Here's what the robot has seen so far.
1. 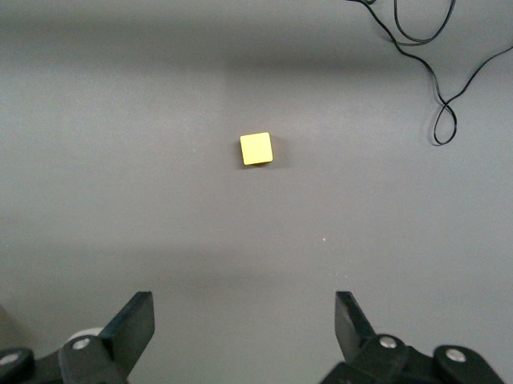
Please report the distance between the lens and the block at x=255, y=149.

0.540 m.

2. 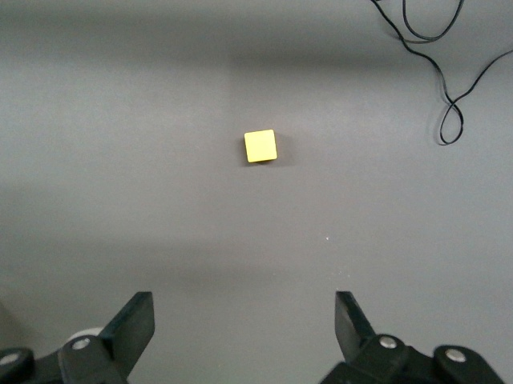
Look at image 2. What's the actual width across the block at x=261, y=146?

0.055 m.

